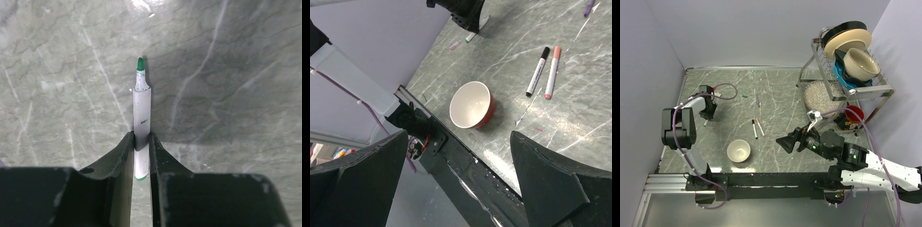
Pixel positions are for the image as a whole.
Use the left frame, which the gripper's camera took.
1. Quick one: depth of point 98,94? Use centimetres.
Approx. 14.2 cm.
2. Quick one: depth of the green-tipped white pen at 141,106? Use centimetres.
Approx. 13.1 cm.
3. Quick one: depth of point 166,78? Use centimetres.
Approx. 12.2 cm.
